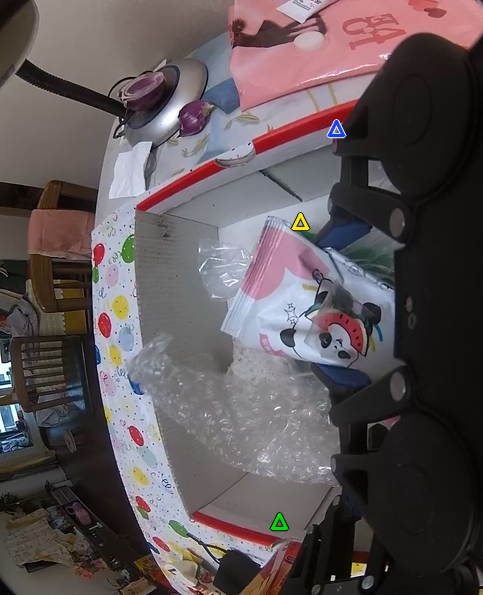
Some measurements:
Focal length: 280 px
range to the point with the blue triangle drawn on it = 13 centimetres
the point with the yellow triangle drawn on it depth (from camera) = 24 centimetres
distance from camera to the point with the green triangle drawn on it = 17 centimetres
